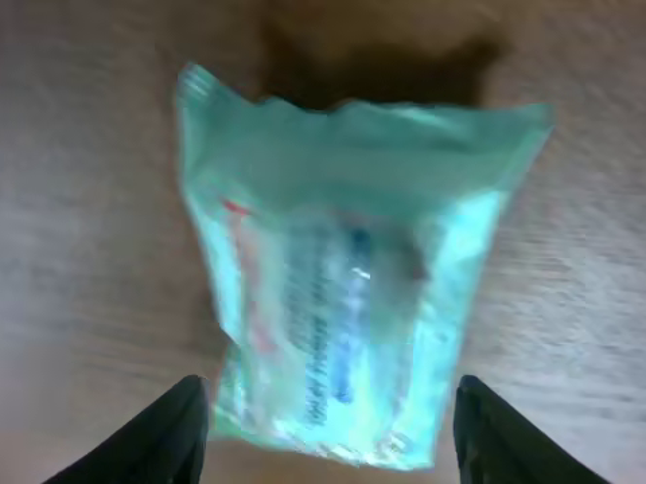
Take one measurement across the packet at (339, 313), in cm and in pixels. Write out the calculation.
True size ≈ 9.1 cm
Edges: (322, 457), (364, 103)
Size in the image = sqrt((364 - 322)^2 + (457 - 103)^2) = 356 px
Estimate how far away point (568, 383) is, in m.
0.147
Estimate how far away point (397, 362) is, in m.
0.103
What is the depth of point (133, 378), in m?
0.183
